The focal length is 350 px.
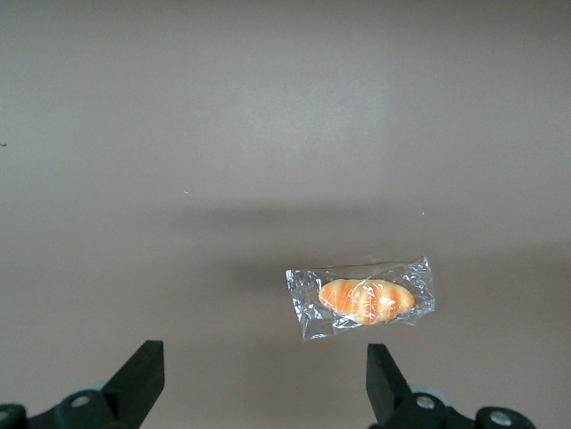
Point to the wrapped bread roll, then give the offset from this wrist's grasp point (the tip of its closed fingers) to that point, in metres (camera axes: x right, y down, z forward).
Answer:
(366, 301), offset (0.119, 0.060, 0.309)

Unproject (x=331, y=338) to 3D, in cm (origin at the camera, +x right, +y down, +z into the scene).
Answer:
(6.5, 17.8, 51.9)

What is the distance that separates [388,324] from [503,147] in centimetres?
29.5

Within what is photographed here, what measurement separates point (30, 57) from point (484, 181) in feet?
2.101

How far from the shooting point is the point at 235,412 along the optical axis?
1.787 ft

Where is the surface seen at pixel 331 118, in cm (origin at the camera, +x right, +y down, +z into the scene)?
(5.9, -13.7, 46.8)

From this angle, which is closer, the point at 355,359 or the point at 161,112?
the point at 161,112

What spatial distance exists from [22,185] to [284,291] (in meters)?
0.406

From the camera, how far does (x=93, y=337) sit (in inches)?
20.85

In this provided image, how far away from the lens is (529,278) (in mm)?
498

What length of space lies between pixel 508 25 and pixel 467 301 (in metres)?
0.376

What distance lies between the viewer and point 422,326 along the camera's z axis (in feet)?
1.684

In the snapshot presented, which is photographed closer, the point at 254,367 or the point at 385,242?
the point at 385,242

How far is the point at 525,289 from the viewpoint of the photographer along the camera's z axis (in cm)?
50.1

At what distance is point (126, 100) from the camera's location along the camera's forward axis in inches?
18.51

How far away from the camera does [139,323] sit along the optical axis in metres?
0.524

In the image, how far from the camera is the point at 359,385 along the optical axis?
0.531 metres
